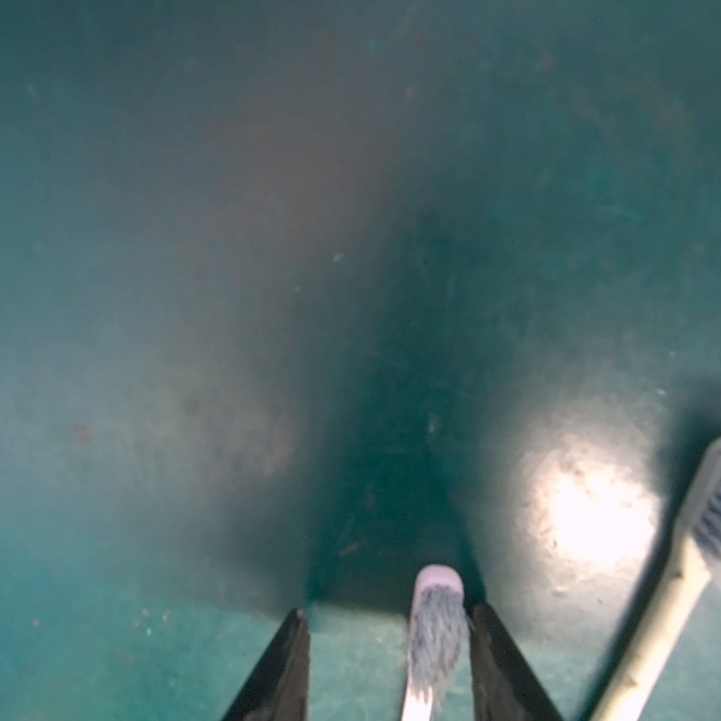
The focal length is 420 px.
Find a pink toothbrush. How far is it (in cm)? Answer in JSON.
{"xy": [435, 625], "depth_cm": 8.6}
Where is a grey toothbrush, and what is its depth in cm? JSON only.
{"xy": [691, 570], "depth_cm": 8.2}
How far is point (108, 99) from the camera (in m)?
0.07
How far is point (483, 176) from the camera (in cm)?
6.7
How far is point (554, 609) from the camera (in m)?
0.09
